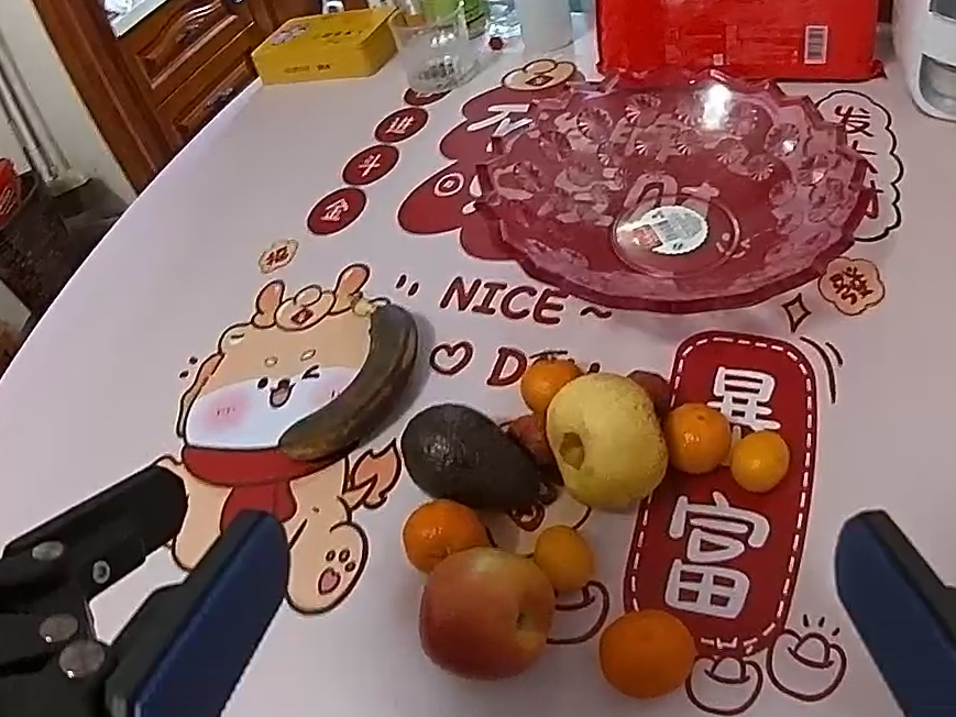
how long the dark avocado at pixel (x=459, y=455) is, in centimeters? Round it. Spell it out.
Eight centimetres

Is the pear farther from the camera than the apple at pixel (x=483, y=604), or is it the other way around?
The pear

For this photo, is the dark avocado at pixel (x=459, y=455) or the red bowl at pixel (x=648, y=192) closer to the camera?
The dark avocado

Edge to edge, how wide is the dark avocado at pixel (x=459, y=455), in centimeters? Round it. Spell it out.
Five centimetres

